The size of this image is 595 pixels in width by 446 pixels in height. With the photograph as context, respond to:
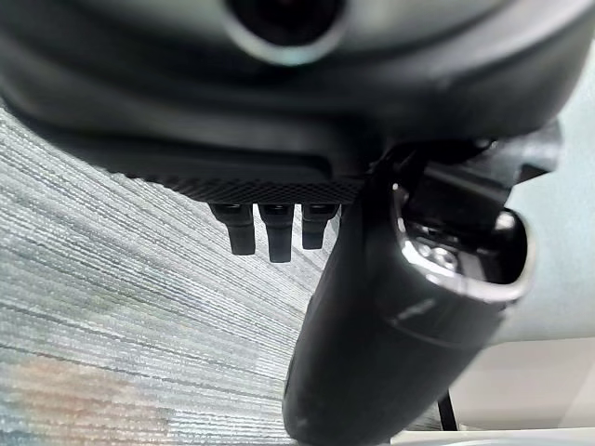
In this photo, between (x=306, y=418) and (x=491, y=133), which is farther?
(x=306, y=418)

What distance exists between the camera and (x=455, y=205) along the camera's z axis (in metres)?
0.059

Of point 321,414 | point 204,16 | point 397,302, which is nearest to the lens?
point 204,16

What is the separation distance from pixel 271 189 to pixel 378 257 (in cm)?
3.5

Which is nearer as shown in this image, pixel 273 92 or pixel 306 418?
pixel 273 92

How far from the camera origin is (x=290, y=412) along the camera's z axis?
0.098 meters

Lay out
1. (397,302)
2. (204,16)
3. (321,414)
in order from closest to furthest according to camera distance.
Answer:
(204,16), (397,302), (321,414)

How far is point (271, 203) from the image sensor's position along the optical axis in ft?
0.290

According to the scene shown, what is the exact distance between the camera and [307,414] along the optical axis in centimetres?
9.2

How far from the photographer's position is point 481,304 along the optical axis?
0.187ft

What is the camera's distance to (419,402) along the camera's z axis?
77 mm

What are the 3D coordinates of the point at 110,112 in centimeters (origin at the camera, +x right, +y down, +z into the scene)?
(-3.5, -2.1, 4.9)

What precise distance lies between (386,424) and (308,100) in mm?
90

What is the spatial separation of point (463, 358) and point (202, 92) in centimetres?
7.8

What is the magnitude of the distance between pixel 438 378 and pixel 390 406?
0.017 m

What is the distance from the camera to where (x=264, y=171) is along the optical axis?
6.6 centimetres

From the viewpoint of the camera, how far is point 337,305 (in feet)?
0.238

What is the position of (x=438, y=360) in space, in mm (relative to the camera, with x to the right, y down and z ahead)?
(30, 29, 66)

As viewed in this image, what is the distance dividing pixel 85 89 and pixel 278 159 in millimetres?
34

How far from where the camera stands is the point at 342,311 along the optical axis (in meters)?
0.072

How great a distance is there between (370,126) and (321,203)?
0.037m

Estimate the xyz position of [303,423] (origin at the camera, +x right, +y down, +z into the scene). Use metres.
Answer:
(-0.002, 0.063, 0.094)
